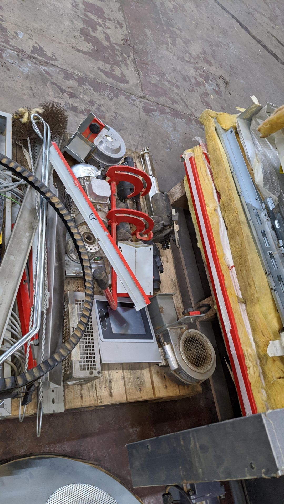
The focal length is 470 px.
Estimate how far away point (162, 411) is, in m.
1.80
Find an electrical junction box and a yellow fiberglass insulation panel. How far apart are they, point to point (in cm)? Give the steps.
Electrical junction box: at (138, 264), depth: about 166.2 cm
Yellow fiberglass insulation panel: at (227, 279), depth: about 172.0 cm
Offset across the image: about 33.2 cm
Depth offset = 172.0 - 166.2 = 5.8 cm
Straight-line distance = sqrt(offset across the image^2 + depth offset^2) = sqrt(33.2^2 + 5.8^2) = 33.7 cm
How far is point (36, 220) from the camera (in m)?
1.52
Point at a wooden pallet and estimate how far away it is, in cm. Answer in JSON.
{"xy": [127, 373], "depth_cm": 159.7}
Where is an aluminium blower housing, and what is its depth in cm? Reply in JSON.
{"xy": [188, 355], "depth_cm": 161.0}
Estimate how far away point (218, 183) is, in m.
1.86
